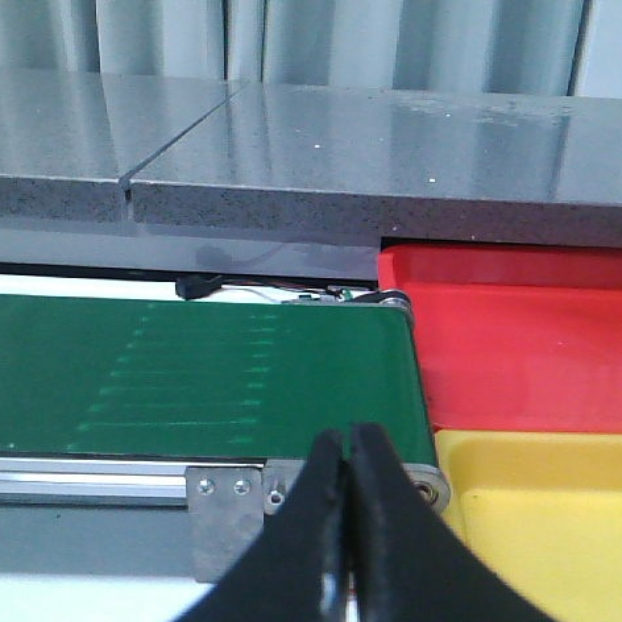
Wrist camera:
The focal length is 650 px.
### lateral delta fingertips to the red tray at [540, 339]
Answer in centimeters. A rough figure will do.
Roughly 15 cm right.

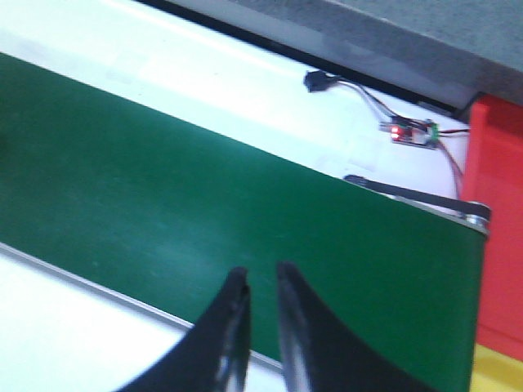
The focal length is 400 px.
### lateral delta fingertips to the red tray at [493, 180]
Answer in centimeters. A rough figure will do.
Roughly 24 cm right.

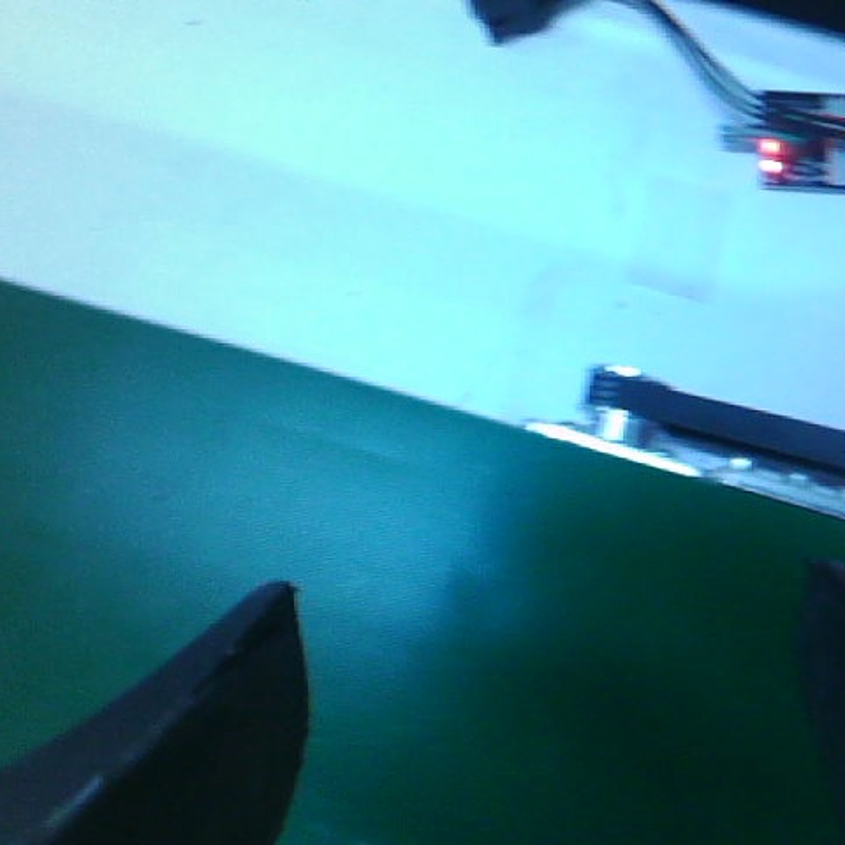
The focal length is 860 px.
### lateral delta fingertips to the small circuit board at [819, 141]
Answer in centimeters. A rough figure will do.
Roughly 9 cm right.

